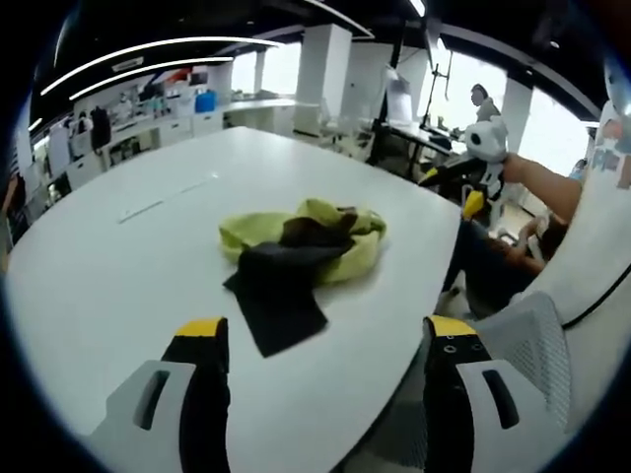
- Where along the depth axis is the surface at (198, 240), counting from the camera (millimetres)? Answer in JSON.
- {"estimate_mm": 309}
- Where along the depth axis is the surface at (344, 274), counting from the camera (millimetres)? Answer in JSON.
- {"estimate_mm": 268}
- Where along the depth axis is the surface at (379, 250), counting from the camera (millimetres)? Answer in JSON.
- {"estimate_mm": 347}
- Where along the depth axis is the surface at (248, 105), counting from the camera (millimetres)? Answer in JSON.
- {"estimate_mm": 2414}
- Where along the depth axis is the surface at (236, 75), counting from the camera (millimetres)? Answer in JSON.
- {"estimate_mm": 4198}
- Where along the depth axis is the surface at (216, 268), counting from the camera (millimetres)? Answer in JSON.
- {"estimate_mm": 272}
